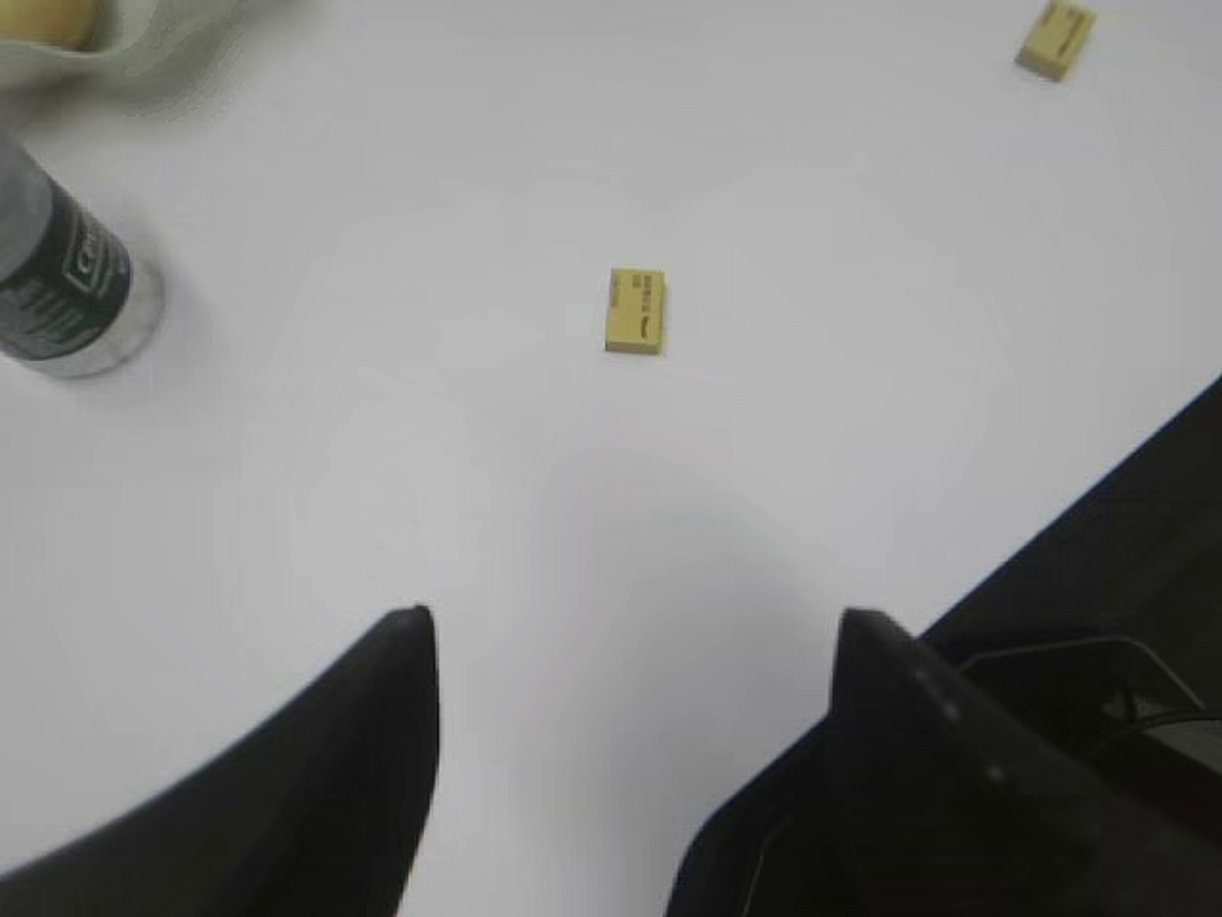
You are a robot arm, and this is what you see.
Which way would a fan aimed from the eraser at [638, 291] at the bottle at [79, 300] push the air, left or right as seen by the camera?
left
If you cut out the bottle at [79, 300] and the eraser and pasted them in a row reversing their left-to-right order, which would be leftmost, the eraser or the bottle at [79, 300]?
the eraser
